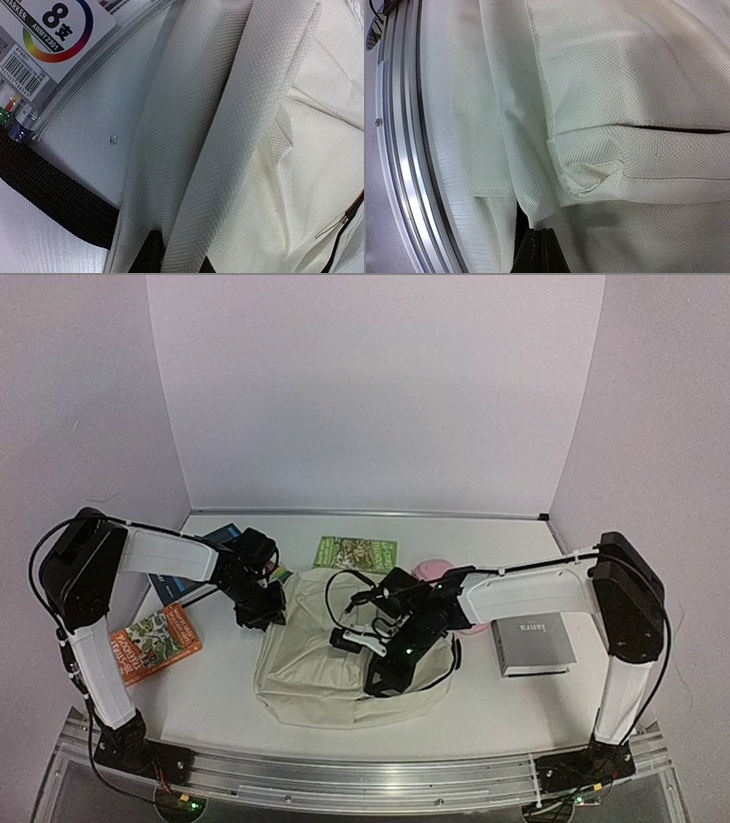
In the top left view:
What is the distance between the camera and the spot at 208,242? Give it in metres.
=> 0.06
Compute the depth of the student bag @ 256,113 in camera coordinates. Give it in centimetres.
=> 6
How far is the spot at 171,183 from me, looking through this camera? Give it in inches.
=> 3
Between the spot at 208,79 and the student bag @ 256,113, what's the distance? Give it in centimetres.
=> 2
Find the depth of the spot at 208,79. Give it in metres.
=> 0.07
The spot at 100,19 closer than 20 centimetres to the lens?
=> yes
